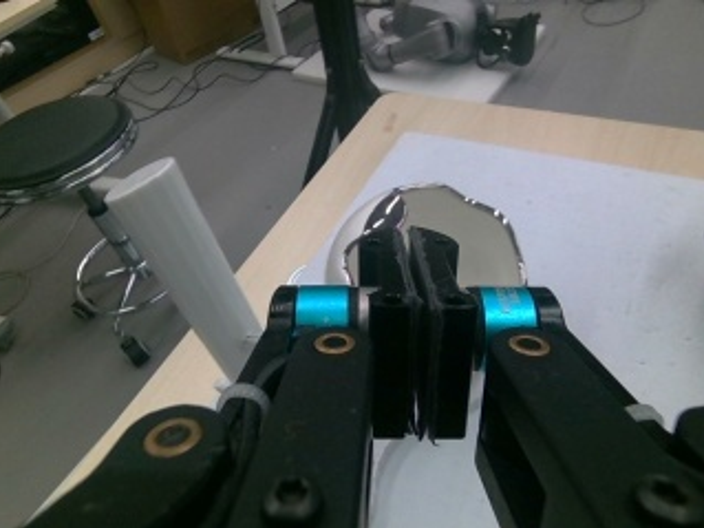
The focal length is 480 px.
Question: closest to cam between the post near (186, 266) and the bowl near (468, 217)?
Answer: The post.

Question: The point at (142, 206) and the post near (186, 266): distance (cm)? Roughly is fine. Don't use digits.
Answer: Two centimetres.

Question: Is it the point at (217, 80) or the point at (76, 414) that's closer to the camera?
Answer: The point at (76, 414).

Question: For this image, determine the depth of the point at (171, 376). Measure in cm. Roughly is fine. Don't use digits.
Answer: Forty centimetres.

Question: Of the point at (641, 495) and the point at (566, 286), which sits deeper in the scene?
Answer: The point at (566, 286).

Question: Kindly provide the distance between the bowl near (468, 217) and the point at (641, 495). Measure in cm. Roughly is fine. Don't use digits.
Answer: Thirty centimetres.

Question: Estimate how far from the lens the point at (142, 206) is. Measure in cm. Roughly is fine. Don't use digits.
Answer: Twelve centimetres.

